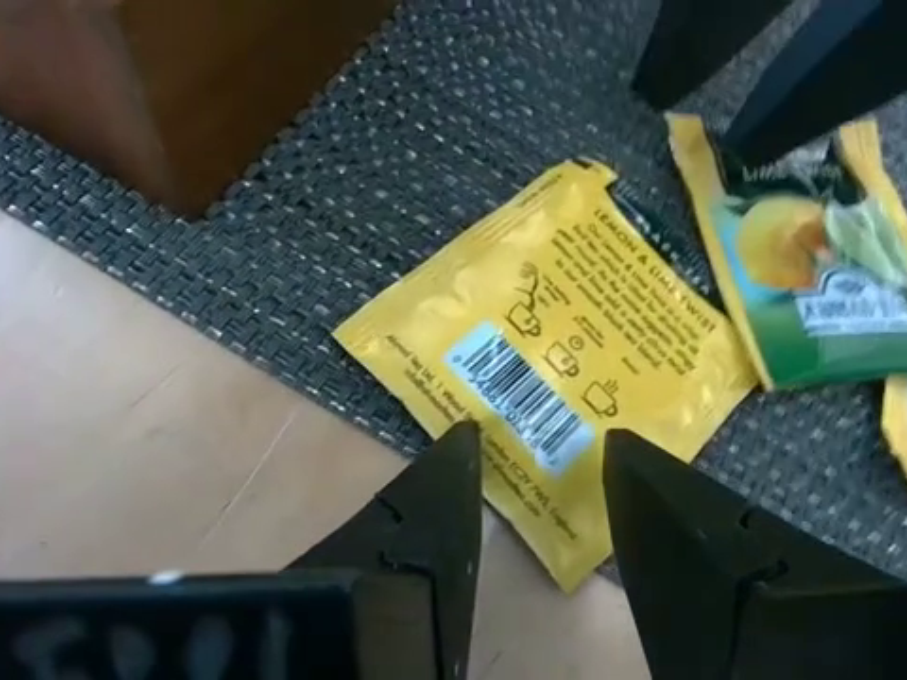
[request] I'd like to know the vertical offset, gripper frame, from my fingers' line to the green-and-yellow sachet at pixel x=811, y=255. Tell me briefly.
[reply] The green-and-yellow sachet at pixel x=811, y=255 is 2.6cm up.
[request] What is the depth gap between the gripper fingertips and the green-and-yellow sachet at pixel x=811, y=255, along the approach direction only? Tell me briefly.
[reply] 4.9cm from the fingertips.
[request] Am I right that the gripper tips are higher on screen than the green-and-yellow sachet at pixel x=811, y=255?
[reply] No.
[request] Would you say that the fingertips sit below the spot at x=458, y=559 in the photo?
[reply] No.
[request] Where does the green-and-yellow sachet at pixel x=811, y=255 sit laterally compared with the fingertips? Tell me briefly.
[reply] 6.6cm right to line up with the green-and-yellow sachet at pixel x=811, y=255.
